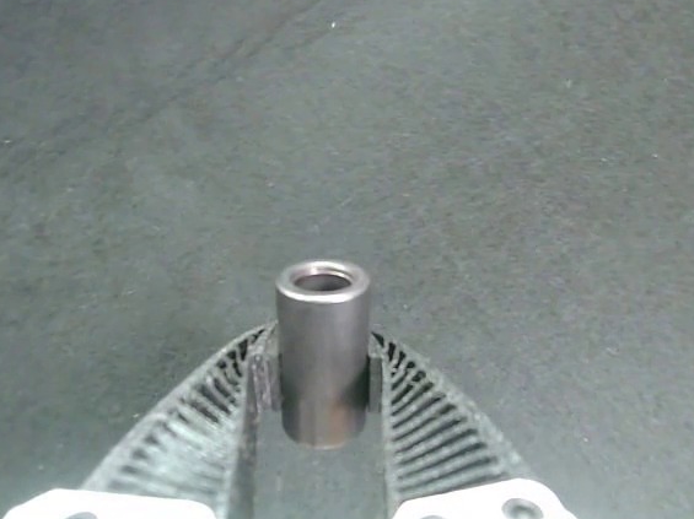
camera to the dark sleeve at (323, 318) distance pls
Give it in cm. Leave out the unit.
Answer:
11.1
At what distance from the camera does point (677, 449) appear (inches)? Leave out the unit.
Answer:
7.6
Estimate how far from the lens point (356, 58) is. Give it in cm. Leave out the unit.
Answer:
22.5
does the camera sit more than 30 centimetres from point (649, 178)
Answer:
No
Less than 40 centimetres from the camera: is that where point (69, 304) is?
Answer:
Yes
